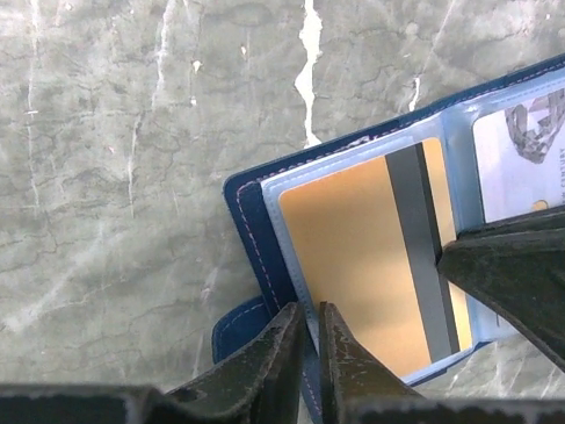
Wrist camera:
Left or right: which way must the jaws travel to line up with the card holder located at 451,119? Answer: right
How far does the white credit card sit to either side of the jaws (inches)? Answer: right: 2.9 inches
Give the along-axis distance from the fingertip plane to the card holder located at 451,119. [inches] Answer: 1.8 inches
Along the approach direction, how far must the gripper still advance to reach the white credit card (inches)? Answer: 1.9 inches
